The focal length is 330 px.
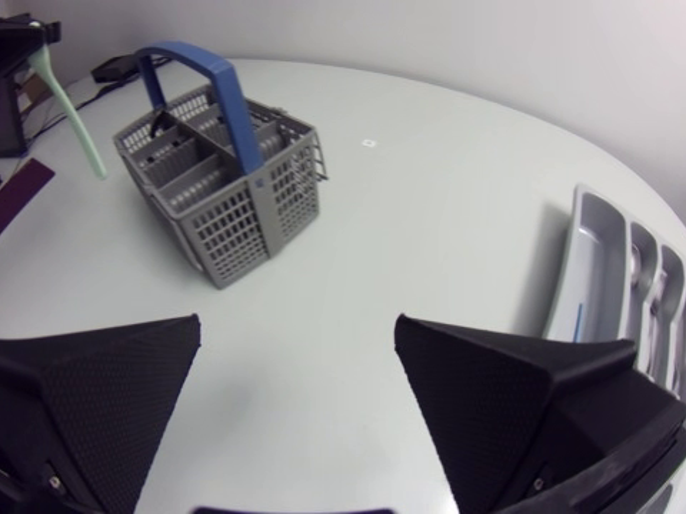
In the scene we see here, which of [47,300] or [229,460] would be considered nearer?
[229,460]

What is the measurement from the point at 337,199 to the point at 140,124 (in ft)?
0.863

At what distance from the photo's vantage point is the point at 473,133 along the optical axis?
0.475m

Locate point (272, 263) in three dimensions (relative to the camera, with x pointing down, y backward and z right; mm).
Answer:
(7, -336, -74)

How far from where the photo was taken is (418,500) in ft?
0.660

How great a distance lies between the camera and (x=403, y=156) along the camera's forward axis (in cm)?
43.7

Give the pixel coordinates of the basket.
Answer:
(243, 214)

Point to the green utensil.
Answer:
(73, 122)

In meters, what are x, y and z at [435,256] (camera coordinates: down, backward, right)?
(0.000, -0.338, 0.099)

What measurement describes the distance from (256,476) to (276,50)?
2.755ft

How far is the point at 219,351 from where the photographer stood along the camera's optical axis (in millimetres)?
278

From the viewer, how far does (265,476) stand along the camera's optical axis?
21.4cm

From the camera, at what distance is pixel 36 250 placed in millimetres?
351

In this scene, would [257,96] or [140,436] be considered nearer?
[140,436]

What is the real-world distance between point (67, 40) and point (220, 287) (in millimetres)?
1731

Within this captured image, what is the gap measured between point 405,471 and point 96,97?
1.145m

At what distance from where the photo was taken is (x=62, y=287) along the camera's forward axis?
1.028 feet

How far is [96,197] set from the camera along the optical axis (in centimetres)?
41.5

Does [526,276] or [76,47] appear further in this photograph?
[76,47]
